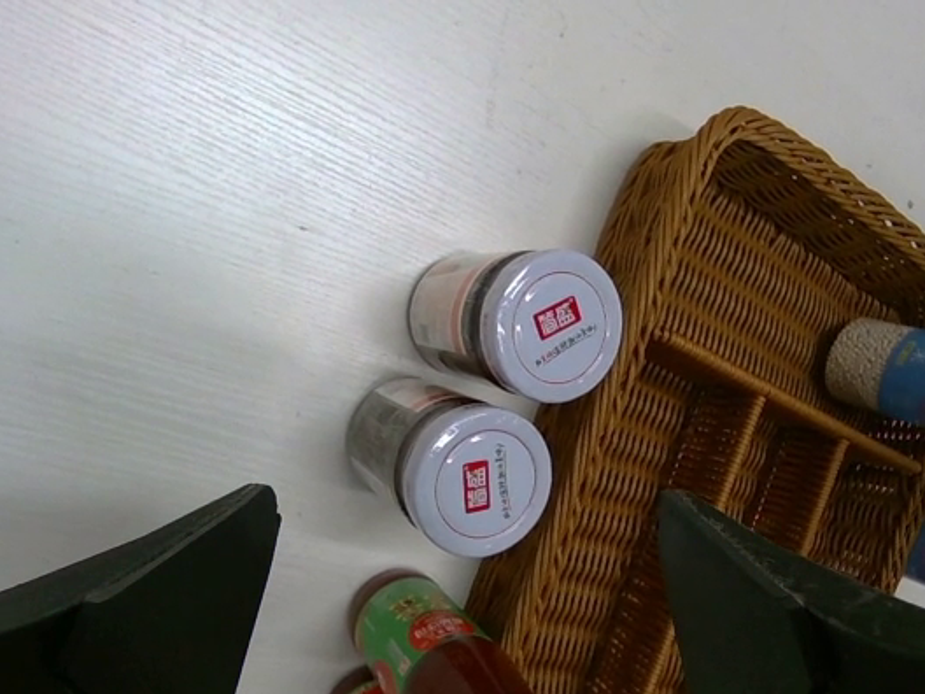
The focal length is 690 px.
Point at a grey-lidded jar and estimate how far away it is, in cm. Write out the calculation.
Location: (522, 319)
Endpoints: (515, 253), (515, 393)
Apparent size = 393 - 253 = 140 px
True size ≈ 5.5 cm
Distance = focal length × true size / apparent size = 690 × 5.5 / 140 = 27.1 cm
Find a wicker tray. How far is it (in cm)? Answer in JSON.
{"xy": [743, 246], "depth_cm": 42.5}
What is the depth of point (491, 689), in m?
0.265
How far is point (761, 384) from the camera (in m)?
0.374
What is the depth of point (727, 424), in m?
0.396
